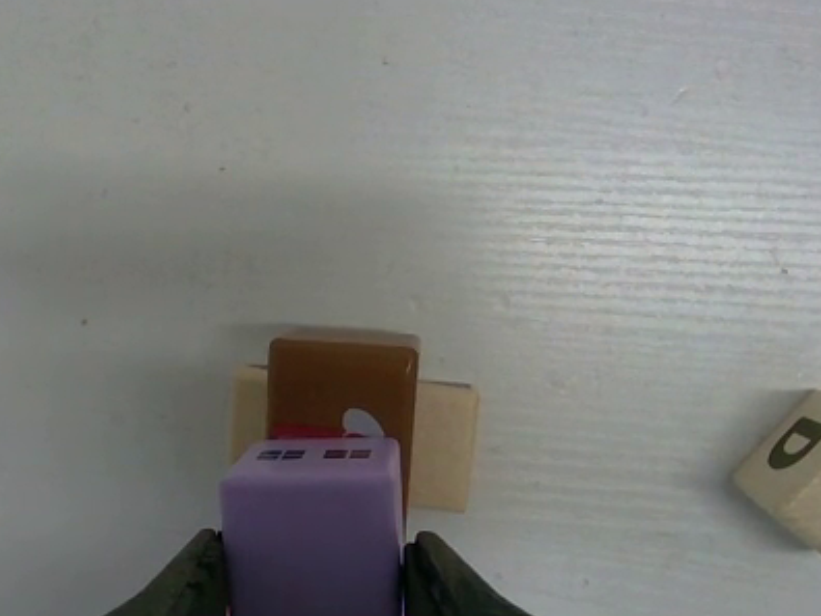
Operator: If this photo were turned upside down, would the purple cube at (312, 536) show up to the right or left of the tan block at (450, 442)?
Robot: right
Operator: If this photo were mirrored left-to-right, would the tan block at (450, 442) appear on the right or left of the purple cube at (312, 536)?
Robot: left
